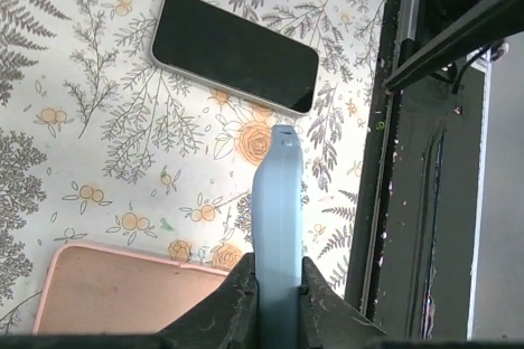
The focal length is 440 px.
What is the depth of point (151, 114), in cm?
34.5
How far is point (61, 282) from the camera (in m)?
0.297
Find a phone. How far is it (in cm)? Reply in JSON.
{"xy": [206, 44], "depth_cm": 36.6}
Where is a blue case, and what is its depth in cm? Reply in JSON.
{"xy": [275, 211], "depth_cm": 11.0}
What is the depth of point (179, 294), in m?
0.329
